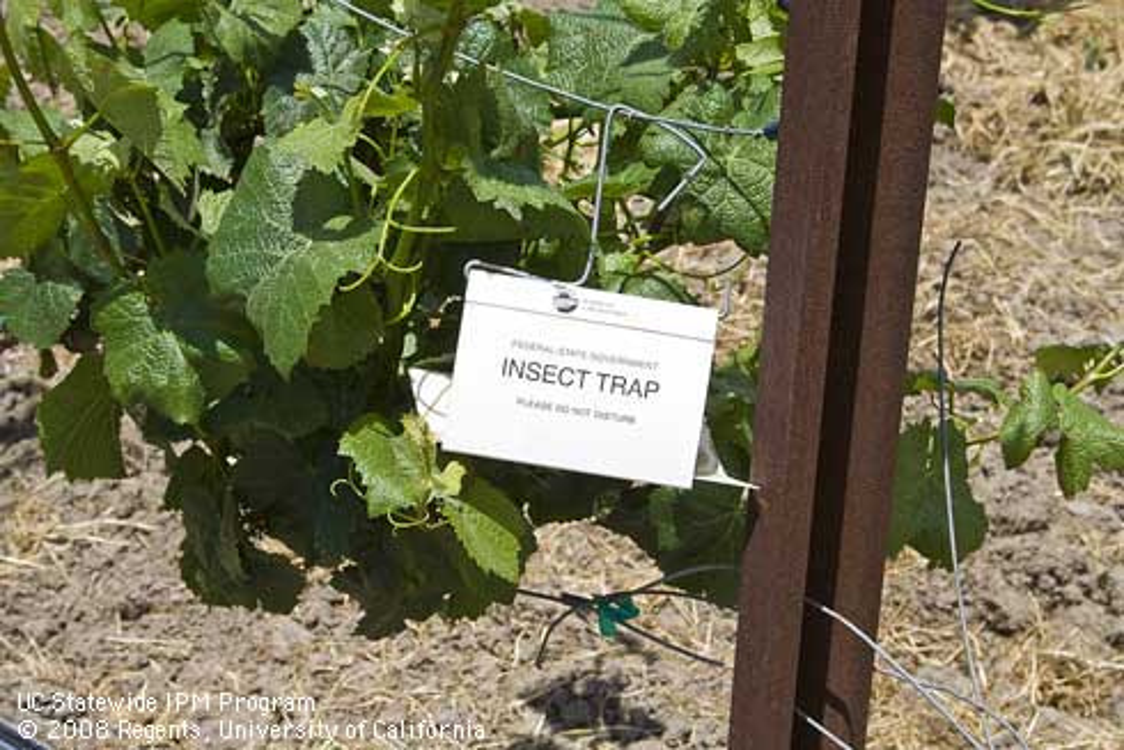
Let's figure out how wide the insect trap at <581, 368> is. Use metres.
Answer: The physical width of the insect trap at <581, 368> comes out to 0.16 m.
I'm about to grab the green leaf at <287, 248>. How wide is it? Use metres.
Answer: The width across the green leaf at <287, 248> works out to 0.09 m.
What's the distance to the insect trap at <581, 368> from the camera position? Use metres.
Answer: The image puts the insect trap at <581, 368> at a depth of 1.59 m.
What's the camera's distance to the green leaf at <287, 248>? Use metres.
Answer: Measured from the camera, the green leaf at <287, 248> is 1.65 m away.
